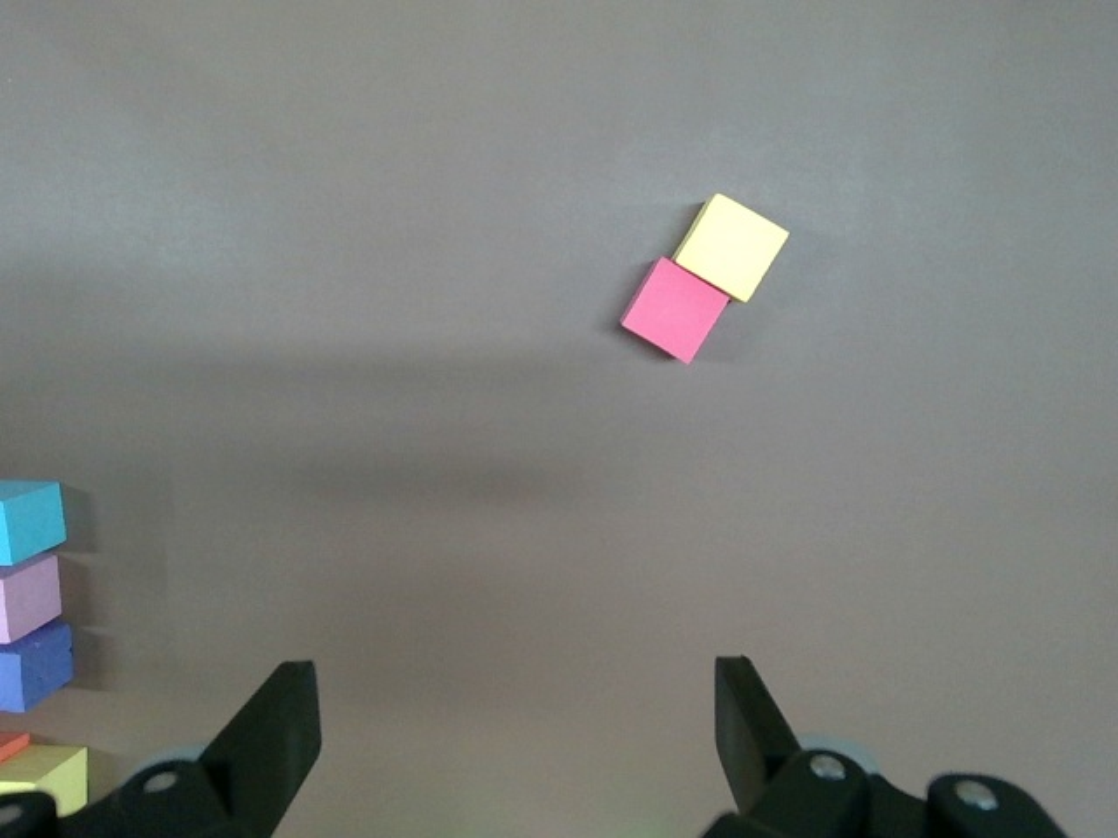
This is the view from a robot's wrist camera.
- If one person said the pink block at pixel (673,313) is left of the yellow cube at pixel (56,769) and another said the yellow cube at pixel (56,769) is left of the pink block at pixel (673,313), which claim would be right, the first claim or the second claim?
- The second claim.
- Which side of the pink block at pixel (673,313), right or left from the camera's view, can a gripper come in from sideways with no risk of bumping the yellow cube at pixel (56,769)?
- Right.
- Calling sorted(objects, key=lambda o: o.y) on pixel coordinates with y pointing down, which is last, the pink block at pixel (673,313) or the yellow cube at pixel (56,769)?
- The yellow cube.
